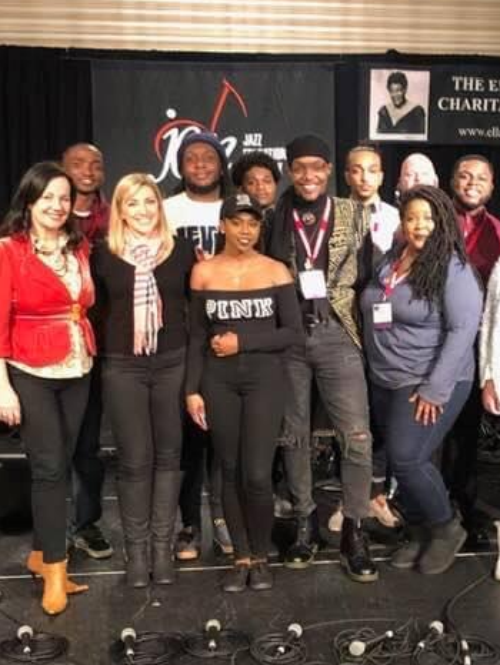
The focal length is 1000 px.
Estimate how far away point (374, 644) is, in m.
2.975
